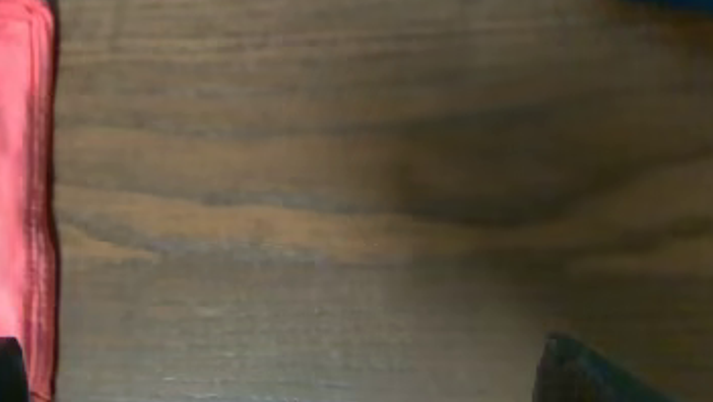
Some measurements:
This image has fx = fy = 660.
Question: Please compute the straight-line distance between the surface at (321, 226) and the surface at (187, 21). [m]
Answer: 0.103 meters

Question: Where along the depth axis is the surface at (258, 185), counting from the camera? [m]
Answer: 0.240 meters

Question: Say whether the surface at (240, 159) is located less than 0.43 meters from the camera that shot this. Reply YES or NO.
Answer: YES

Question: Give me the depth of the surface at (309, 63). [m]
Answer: 0.249 meters

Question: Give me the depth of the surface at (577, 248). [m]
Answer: 0.225 meters

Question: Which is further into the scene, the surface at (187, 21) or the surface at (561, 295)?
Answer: The surface at (187, 21)

